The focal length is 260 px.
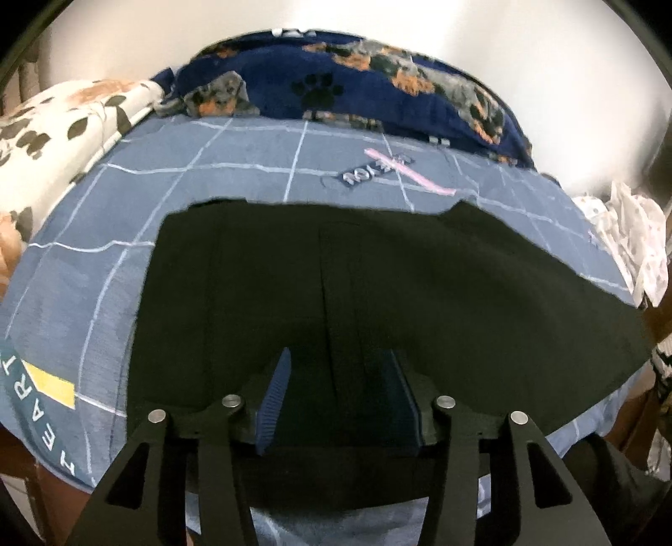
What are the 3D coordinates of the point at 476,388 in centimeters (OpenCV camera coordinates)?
(8.3, 6.2, 12.9)

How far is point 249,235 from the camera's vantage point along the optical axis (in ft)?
0.505

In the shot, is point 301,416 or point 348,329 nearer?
point 301,416

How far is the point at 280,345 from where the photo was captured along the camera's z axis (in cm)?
12.3

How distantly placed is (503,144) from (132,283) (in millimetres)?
656

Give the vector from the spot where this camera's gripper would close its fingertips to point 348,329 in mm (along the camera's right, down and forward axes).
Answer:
(6, -11, 5)

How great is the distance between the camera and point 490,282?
175mm

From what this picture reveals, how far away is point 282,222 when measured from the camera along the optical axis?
0.167m

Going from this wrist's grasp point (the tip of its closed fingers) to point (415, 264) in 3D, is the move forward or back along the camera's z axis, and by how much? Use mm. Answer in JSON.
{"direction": "forward", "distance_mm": 40}

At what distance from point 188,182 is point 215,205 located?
0.100 m

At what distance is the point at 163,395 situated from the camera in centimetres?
9.0

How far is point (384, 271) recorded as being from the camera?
0.162 meters

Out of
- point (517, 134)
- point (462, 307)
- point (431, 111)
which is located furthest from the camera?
point (517, 134)

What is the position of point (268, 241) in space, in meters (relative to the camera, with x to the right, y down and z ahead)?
(-0.043, -0.027, 0.155)

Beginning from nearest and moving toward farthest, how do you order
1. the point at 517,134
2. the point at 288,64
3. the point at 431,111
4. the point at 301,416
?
1. the point at 301,416
2. the point at 288,64
3. the point at 431,111
4. the point at 517,134

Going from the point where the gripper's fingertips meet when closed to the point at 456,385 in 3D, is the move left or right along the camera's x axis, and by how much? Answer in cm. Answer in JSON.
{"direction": "right", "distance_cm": 6.8}

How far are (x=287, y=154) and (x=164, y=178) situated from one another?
0.147 metres

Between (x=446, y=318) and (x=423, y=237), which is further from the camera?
(x=423, y=237)

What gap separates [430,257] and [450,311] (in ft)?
0.142

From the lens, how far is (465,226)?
22.5 centimetres

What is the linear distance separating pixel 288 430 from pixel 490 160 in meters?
0.567

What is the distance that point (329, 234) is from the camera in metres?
0.171

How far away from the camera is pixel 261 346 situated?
0.120m

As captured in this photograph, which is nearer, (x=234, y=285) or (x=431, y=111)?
(x=234, y=285)

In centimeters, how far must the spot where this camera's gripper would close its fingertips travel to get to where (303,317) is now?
2.5

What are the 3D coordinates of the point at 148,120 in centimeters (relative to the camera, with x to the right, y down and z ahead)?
(-34.8, -30.3, 30.7)

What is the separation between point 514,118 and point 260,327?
30.61 inches
